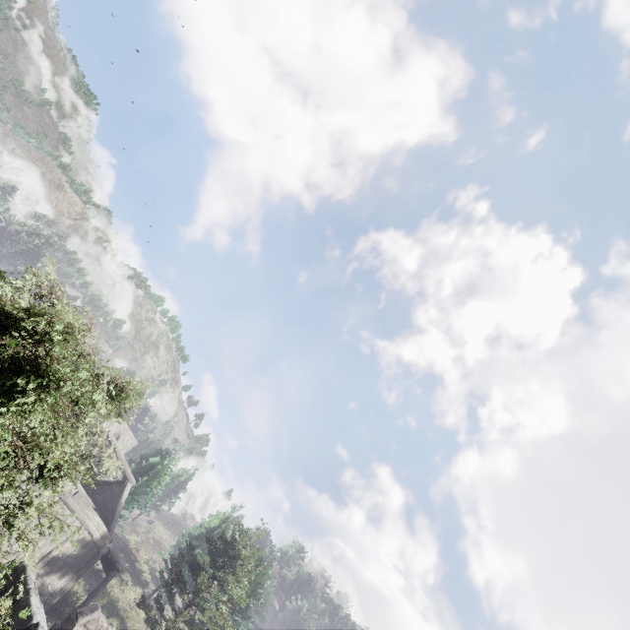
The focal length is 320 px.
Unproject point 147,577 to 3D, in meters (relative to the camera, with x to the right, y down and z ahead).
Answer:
(-21.15, 33.05, 39.69)

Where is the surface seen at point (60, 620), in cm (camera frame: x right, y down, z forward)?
(-1503, 1806, 1861)

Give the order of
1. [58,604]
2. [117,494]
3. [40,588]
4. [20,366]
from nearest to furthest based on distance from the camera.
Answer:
[20,366] < [40,588] < [58,604] < [117,494]

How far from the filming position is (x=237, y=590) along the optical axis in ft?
65.2

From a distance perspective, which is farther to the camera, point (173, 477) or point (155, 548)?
point (173, 477)

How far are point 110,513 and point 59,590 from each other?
4.54 meters

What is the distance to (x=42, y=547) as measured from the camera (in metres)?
17.9

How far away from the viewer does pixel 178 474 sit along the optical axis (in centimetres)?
5816

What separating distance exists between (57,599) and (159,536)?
177 ft

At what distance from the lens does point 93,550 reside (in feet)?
64.7

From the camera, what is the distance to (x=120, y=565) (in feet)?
68.6

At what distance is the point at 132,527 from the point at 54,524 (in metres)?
40.5

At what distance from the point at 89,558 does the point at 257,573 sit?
15.3 m

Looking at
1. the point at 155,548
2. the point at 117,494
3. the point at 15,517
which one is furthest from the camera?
the point at 155,548

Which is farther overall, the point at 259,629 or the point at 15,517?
the point at 259,629

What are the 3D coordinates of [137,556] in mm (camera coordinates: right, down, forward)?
(-23250, 31623, 41219)

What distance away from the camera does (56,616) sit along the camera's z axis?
1784 centimetres

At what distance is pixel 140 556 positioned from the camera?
42.5m

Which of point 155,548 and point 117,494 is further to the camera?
point 155,548

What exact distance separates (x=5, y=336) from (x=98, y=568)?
36.5 metres

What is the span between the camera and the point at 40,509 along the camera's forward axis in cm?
586

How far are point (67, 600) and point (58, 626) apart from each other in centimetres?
1606

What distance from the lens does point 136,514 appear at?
61.8 meters
